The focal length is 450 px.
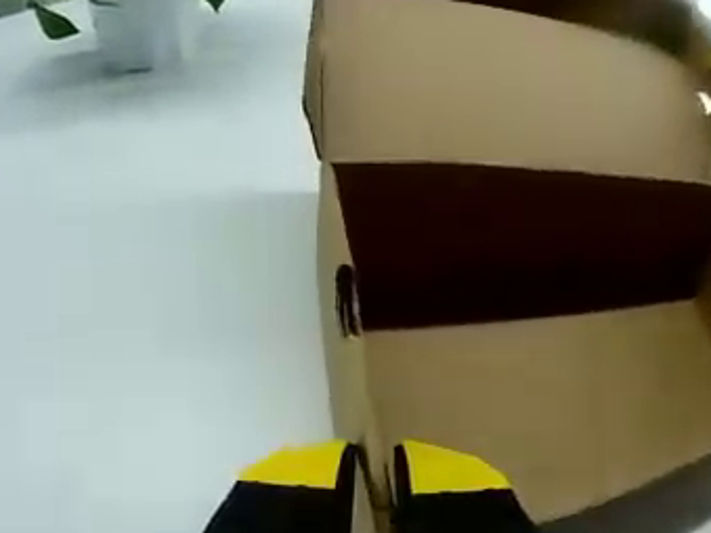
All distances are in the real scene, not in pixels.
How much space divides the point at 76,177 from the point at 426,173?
28.9cm

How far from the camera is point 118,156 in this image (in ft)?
1.09

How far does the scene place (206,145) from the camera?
35.3 cm

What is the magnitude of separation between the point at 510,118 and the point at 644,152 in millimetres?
105

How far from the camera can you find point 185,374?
0.692 feet

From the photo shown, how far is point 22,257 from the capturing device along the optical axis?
9.68 inches

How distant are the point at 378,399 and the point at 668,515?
0.18 metres

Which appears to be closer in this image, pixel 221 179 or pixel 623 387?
pixel 623 387

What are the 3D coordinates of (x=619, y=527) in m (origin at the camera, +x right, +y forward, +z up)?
(0.128, 0.162, -0.133)

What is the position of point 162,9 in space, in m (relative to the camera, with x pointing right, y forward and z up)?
(-0.220, 0.398, 0.281)

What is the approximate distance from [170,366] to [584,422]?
0.707ft

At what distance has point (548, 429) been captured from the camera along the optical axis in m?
0.20

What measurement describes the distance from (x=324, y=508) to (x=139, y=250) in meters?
0.24

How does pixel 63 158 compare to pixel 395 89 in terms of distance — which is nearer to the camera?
pixel 395 89

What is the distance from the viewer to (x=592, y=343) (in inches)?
9.14

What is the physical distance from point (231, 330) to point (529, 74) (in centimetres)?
23.3

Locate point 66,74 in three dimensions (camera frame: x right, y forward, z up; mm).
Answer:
(-385, 449, 243)

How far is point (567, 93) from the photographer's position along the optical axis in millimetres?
241

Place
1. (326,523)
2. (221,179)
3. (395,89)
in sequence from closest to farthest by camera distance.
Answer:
(326,523)
(395,89)
(221,179)

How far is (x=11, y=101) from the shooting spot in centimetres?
39.7

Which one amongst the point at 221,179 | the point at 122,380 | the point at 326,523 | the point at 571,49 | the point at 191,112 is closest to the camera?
the point at 326,523

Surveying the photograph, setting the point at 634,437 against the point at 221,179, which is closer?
the point at 634,437

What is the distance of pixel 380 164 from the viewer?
7.54 inches
